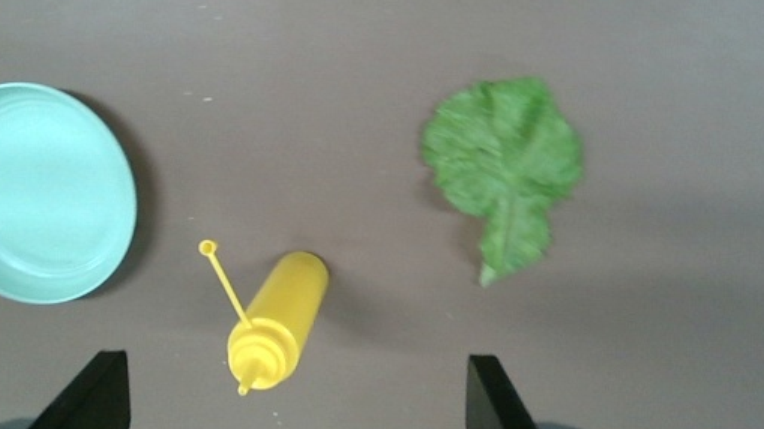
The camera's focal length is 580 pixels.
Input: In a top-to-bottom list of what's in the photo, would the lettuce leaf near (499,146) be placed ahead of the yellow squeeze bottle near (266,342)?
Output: yes
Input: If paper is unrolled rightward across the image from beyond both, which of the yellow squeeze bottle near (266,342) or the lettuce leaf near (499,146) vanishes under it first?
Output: the yellow squeeze bottle
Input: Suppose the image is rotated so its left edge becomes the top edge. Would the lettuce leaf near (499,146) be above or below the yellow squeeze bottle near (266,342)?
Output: below
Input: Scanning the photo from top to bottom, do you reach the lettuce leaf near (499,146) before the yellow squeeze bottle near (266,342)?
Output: yes
